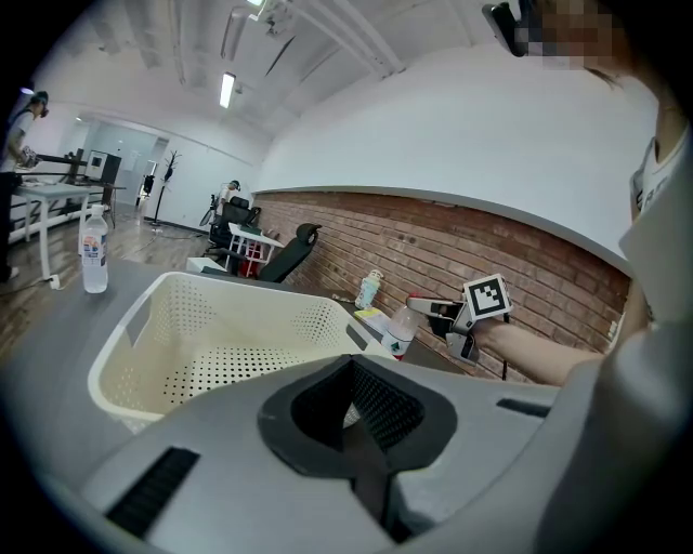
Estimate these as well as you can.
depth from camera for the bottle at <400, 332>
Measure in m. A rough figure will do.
Approximately 0.34 m.
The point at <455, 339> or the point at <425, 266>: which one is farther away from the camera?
The point at <425, 266>.
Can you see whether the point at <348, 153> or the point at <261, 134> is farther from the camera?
The point at <261, 134>.
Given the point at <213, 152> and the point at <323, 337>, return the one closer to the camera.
The point at <323, 337>.
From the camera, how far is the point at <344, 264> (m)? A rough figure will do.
Approximately 1.15 m.
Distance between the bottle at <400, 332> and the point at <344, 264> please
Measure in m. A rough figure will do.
Approximately 0.85 m.
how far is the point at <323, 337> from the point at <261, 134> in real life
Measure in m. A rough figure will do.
Approximately 5.30 m.
